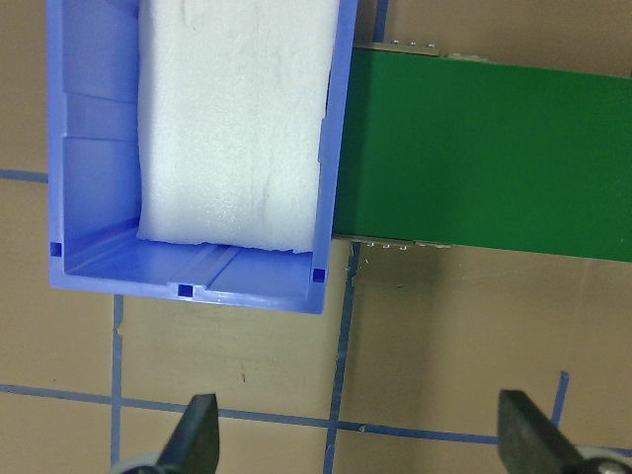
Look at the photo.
Say the depth of the point at (310, 150). In meters, please.
0.421 meters
camera to the point at (433, 266) distance pls
In meters, please.
0.469 meters
Quick sanity check: the point at (367, 135) more than 0.21 meters out from the camera? Reply YES or NO.
YES
Camera-to-point at (586, 26) range? In meters, please.
0.411 meters
From the viewpoint of this shot, is the point at (303, 352) under 1 meter away? Reply YES or NO.
YES
Depth to the point at (213, 113), please. In meters, please.
0.418 meters
distance camera the point at (578, 196)
In meters, please.
0.393 meters
